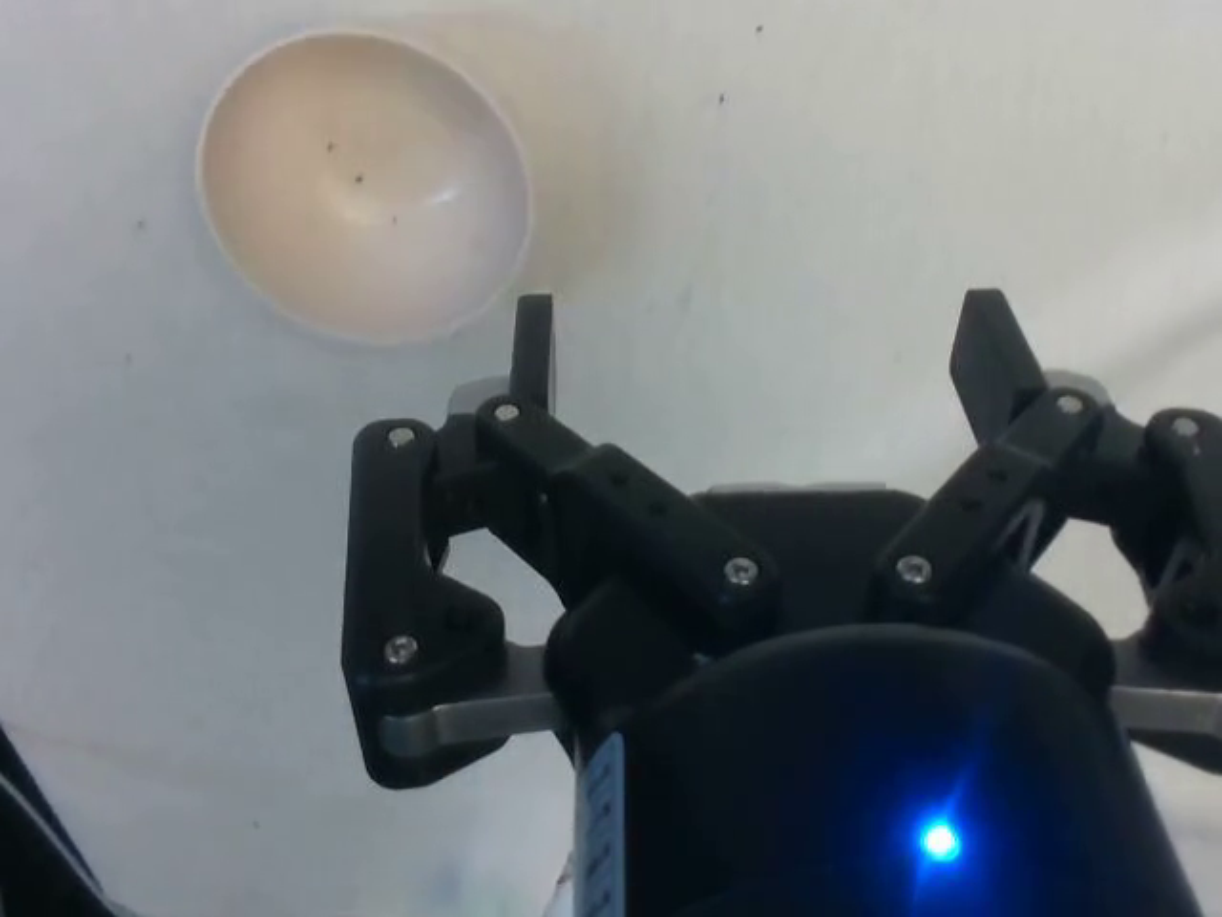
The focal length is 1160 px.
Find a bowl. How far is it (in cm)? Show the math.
Pixel: (363, 176)
Edges: (270, 298), (461, 75)
Apparent size = sqrt((461 - 270)**2 + (298 - 75)**2) = 294 px
Real size ~ 11.1 cm
Distance from the camera = focal length * real size / apparent size = 1160 * 11.1 / 294 = 43.8 cm
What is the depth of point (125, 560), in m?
0.604
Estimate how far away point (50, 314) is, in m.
0.513
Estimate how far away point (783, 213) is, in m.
0.482
